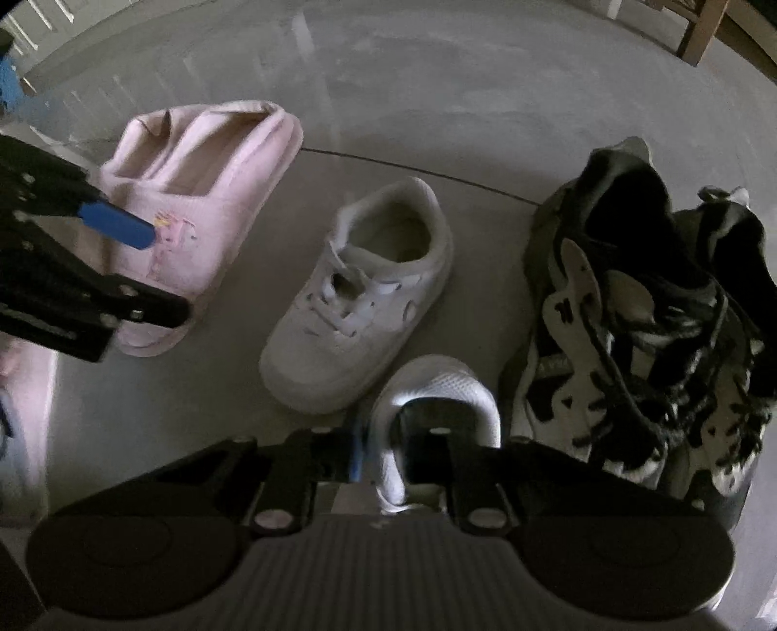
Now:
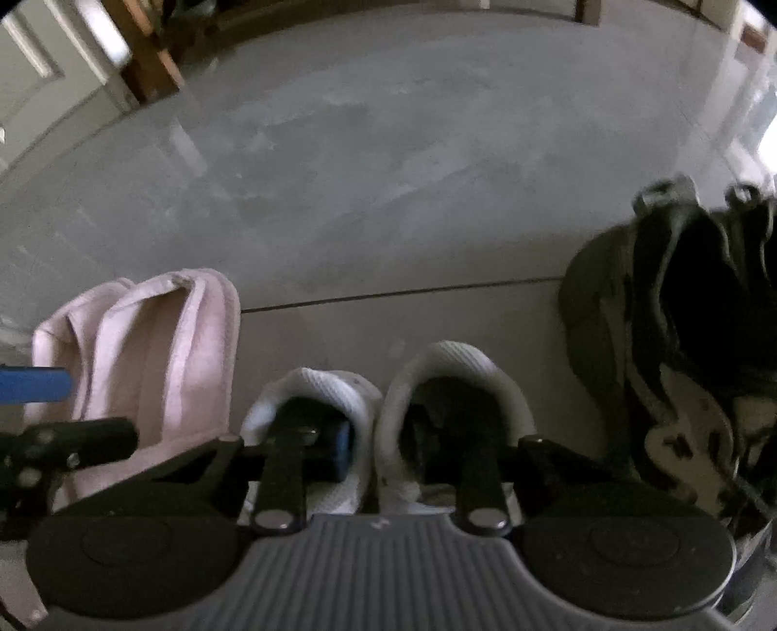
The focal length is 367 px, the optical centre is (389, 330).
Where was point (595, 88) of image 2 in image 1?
[659, 105]
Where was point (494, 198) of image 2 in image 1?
[524, 139]
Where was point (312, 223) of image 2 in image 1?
[381, 109]
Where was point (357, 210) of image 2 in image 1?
[418, 111]
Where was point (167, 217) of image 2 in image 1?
[270, 74]
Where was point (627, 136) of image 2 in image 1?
[665, 147]
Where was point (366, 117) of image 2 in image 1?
[455, 55]
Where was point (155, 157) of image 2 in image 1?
[275, 30]
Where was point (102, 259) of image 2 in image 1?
[203, 90]
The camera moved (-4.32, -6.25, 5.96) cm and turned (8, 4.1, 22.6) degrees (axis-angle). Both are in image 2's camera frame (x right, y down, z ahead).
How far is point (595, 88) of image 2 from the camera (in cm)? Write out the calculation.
Match in image 1: (659, 105)
Lens distortion: too large to triangulate
Depth ~ 29.0 cm
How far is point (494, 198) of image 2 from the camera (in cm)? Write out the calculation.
Match in image 1: (524, 139)
Lens distortion: too large to triangulate
Depth ~ 24.7 cm
